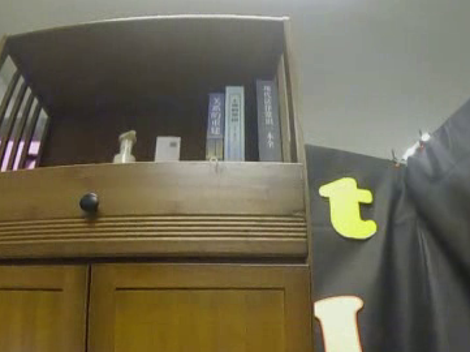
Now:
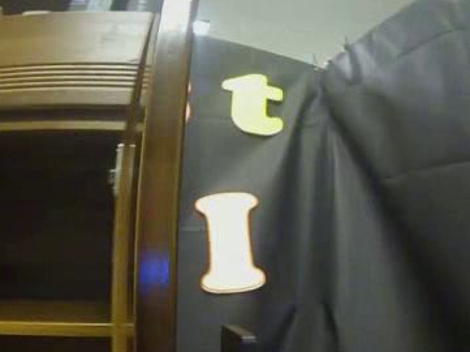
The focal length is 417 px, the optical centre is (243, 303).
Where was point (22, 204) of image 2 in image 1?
hidden
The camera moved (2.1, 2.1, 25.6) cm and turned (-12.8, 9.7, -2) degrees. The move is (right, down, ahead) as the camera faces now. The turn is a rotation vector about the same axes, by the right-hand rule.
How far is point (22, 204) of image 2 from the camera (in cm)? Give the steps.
Same point in image 1: hidden, so can't triangulate
Depth by eye ≈ 63.0 cm
